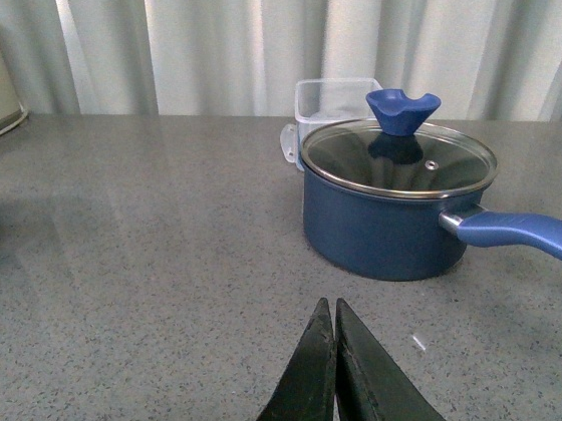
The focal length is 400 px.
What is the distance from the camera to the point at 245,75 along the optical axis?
722mm

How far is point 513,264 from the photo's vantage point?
0.362 m

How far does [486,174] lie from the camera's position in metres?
0.313

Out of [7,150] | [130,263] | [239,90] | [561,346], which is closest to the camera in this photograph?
[561,346]

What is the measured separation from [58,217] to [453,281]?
16.26 inches

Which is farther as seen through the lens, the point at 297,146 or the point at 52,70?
the point at 52,70

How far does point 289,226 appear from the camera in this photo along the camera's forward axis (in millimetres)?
422

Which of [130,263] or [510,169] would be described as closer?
[130,263]

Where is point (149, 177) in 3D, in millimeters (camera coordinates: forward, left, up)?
(526, 172, 43)

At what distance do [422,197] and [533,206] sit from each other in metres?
0.251

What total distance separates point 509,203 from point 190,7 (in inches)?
22.40

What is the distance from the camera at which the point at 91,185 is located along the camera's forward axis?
0.512m

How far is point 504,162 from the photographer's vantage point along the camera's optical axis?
0.562m

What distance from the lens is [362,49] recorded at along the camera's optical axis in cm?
66.5

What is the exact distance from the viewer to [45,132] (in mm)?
678

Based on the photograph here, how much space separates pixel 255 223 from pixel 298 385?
0.360 m

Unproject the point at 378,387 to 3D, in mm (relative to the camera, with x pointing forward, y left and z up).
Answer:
(68, -17, -31)

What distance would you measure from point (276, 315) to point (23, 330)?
0.191m

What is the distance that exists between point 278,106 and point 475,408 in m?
0.599

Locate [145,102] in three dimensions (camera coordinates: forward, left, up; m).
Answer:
(0.787, 0.265, 0.211)

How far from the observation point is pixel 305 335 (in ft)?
0.275

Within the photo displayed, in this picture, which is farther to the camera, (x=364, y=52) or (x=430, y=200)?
(x=364, y=52)

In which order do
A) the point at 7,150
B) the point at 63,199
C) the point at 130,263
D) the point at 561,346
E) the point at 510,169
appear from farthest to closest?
1. the point at 7,150
2. the point at 510,169
3. the point at 63,199
4. the point at 130,263
5. the point at 561,346
